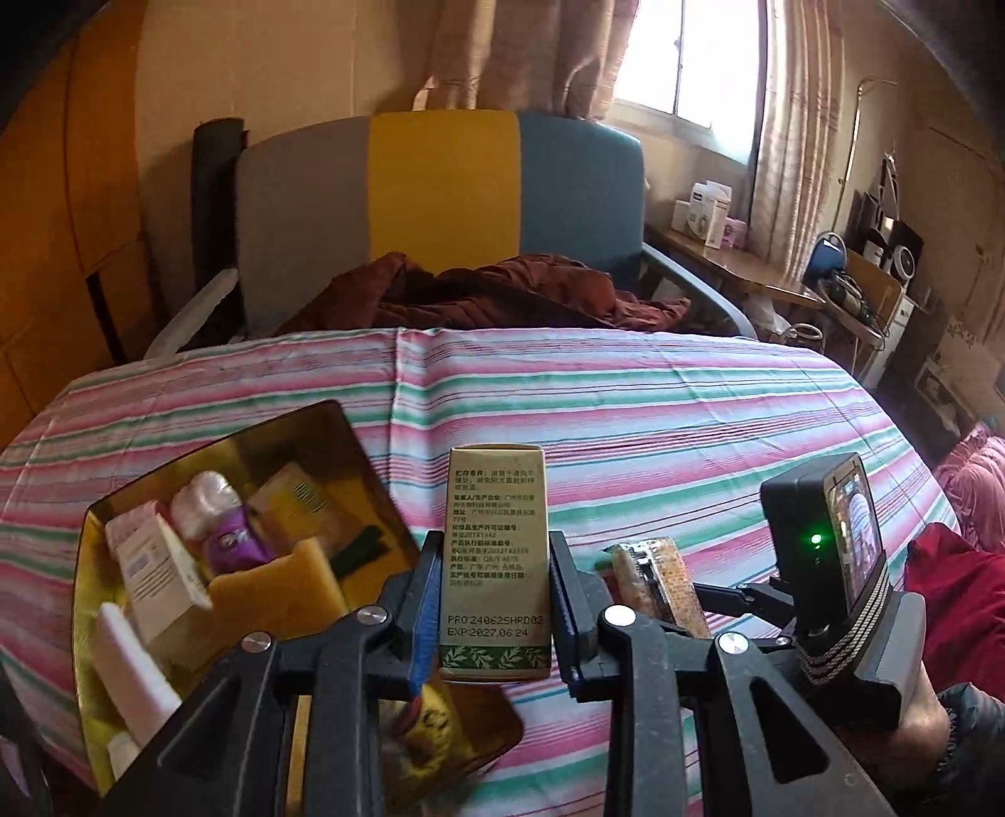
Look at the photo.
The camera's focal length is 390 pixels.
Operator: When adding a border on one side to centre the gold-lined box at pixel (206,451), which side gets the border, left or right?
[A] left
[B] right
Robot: A
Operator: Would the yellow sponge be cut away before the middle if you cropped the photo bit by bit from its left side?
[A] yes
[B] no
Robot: A
